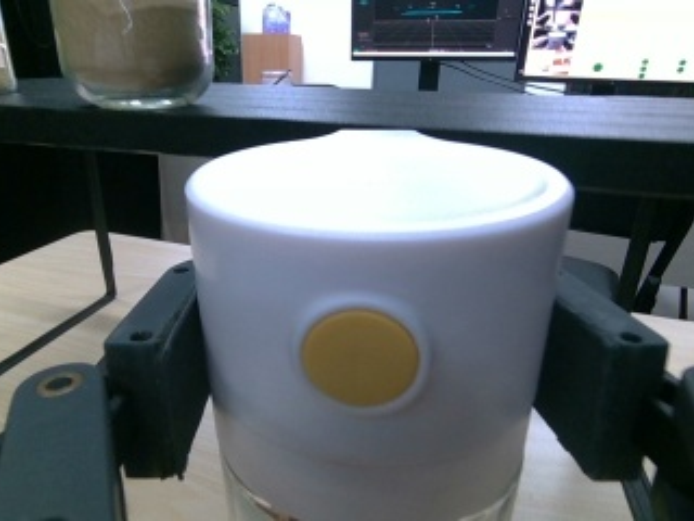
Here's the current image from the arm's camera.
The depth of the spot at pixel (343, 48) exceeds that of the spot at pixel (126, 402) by 4.297 metres.
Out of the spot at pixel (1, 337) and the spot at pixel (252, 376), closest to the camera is the spot at pixel (252, 376).
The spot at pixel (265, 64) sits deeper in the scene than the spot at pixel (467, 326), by 4.261 metres.
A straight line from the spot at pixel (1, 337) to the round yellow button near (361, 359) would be 0.470 metres long.
